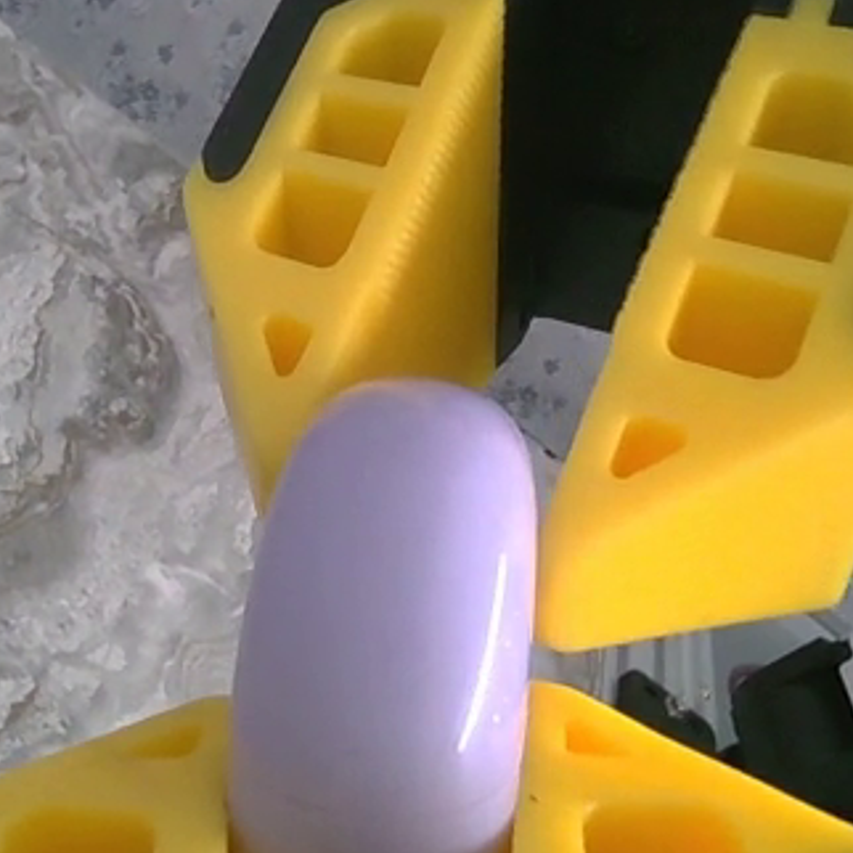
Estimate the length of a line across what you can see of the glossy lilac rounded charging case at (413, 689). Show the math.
Actual size ≈ 1.9 cm
Edge pixels: (235, 676), (528, 698)
Apparent size = sqrt((528 - 235)^2 + (698 - 676)^2) = 294 px
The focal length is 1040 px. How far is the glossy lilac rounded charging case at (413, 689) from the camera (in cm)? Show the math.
Depth = focal length * actual size / apparent size = 1040 * 1.9 / 294 = 6.7 cm
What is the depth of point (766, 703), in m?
0.462
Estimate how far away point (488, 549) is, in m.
0.068
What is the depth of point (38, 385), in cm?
46.9
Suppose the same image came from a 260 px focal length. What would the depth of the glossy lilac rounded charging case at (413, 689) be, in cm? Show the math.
Depth = focal length * actual size / apparent size = 260 * 1.9 / 294 = 1.7 cm
